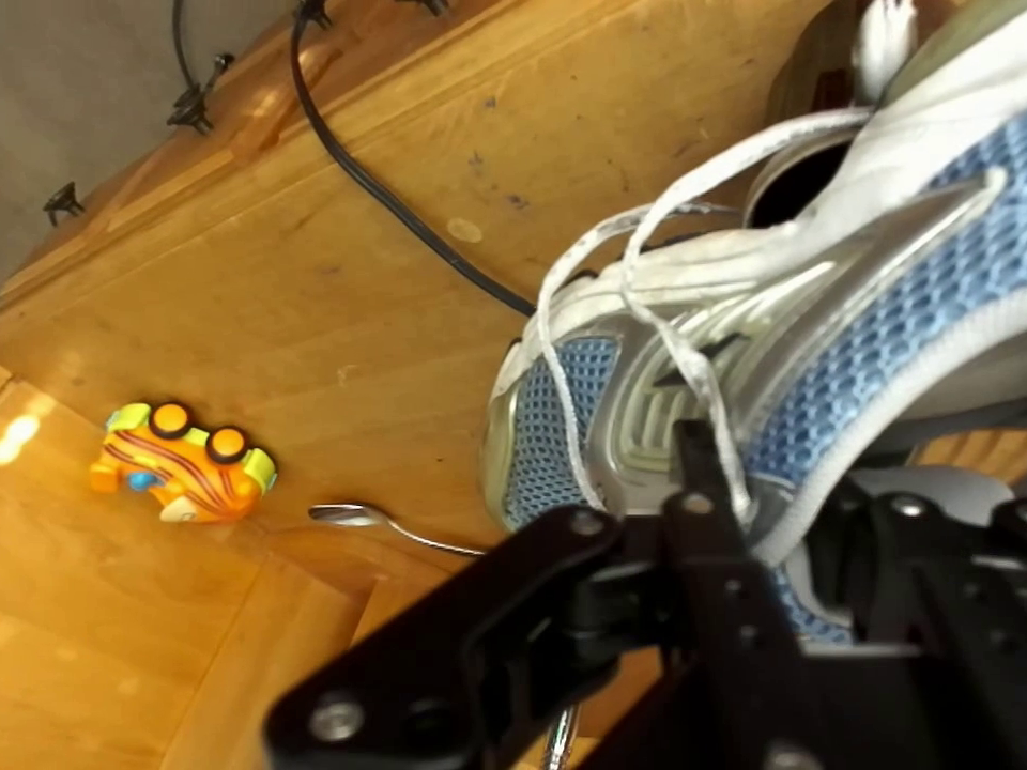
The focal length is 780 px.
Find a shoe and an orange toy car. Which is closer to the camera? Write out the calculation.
Shoe: pixel (1017, 271), depth ≈ 13.0 cm
Orange toy car: pixel (209, 474), depth ≈ 58.7 cm
Comparison: 13.0 < 58.7
Answer: shoe
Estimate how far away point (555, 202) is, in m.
0.348
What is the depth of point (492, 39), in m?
0.300
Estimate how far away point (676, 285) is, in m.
0.182
